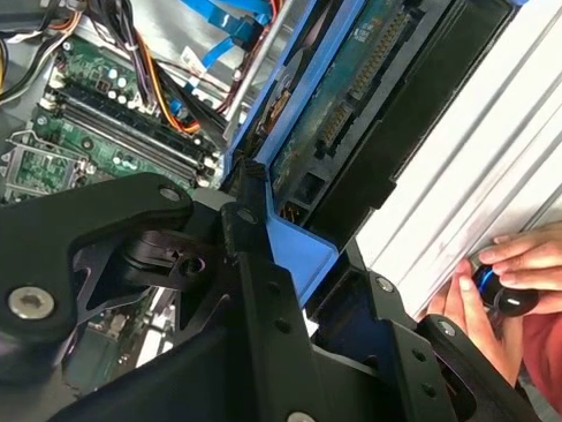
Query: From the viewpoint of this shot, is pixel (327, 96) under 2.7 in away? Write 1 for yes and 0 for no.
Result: 0
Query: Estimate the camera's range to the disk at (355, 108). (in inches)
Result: 4.9
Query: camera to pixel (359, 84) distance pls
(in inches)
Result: 4.8
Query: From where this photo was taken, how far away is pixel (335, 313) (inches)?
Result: 5.3
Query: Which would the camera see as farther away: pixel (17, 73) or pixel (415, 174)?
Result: pixel (415, 174)
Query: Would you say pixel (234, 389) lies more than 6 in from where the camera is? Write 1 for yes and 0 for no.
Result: 0
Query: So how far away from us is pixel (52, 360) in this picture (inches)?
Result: 2.6
